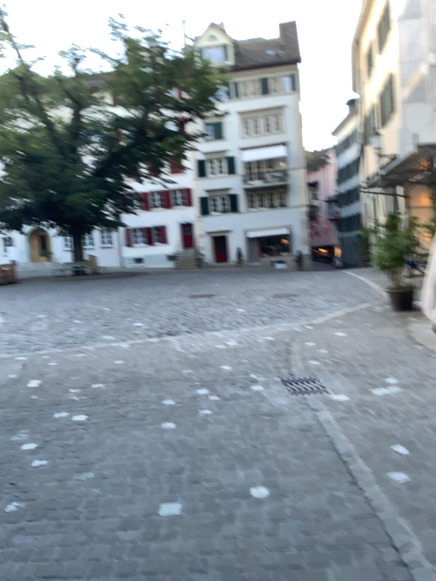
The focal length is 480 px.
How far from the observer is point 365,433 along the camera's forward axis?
329 cm

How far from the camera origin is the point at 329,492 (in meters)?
2.55

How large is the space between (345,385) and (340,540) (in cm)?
225

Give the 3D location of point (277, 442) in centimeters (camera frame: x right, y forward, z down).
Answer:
(40, 323, 107)

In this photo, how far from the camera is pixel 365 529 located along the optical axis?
219 cm

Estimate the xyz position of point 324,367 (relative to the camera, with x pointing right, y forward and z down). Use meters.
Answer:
(1.09, 4.86, 0.85)

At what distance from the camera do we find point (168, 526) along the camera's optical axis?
230cm

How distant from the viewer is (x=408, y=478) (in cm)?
264

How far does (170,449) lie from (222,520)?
941 millimetres

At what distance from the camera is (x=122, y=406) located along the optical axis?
163 inches

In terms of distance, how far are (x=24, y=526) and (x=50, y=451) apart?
94 centimetres

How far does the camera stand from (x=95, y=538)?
7.35 feet

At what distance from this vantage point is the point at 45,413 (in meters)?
4.08

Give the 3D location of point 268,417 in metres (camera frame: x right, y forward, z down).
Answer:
(0.39, 3.71, 1.03)

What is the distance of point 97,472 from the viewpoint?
292cm
